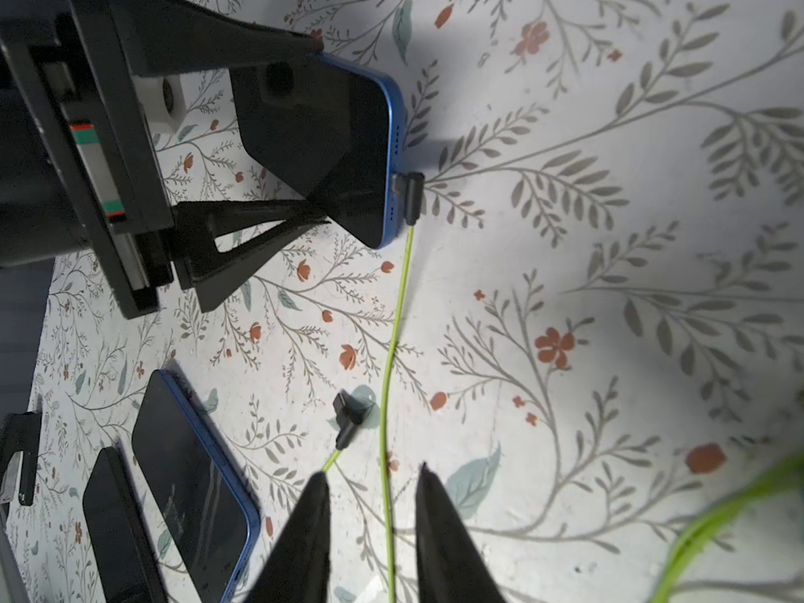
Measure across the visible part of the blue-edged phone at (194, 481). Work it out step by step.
Physical span ≈ 14.6 cm
Endpoints: (148, 382), (239, 577)
Span in the image = √((239 - 148)² + (577 - 382)²) = 215 px
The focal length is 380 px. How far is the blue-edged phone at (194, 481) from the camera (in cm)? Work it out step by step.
Distance from the camera = focal length · physical span / span in the image = 380 · 14.6 / 215 = 25.8 cm
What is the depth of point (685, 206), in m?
0.118
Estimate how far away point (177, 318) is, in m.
0.298
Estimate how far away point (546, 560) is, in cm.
12.9
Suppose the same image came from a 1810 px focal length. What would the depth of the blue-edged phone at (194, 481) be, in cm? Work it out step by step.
Distance from the camera = focal length · physical span / span in the image = 1810 · 14.6 / 215 = 122.9 cm
